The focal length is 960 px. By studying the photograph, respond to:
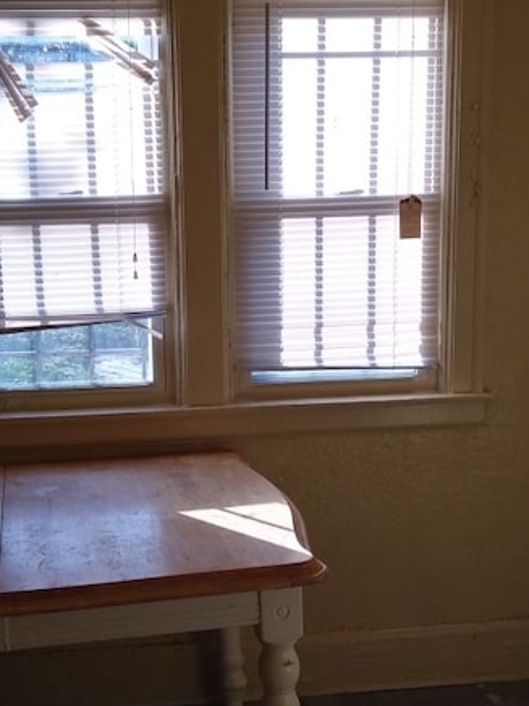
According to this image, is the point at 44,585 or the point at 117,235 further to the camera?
the point at 117,235

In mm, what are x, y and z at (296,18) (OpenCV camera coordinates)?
(90, -938, 2699)

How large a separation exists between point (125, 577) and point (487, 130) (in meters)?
1.67

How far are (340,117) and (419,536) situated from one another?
1283 mm

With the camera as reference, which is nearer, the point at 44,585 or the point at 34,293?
the point at 44,585

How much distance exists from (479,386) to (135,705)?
141cm

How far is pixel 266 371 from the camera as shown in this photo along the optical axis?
2.84 metres

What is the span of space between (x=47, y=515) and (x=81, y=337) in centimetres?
66

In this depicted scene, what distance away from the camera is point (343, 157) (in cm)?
277

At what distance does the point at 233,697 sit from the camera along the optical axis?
282 cm

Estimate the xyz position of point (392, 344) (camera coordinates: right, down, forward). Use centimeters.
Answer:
(38, -3, 289)

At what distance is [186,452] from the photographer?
2.80 metres

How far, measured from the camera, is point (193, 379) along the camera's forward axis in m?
2.78

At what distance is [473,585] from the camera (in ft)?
9.94

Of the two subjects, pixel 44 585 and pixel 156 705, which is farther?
pixel 156 705

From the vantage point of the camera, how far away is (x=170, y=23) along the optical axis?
2.63 metres

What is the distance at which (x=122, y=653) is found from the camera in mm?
2844

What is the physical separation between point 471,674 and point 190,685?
887 millimetres

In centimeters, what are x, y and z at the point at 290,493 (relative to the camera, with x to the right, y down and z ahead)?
(8, 42, 289)

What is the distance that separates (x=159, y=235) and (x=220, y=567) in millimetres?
1133

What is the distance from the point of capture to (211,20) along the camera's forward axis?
2.63 metres
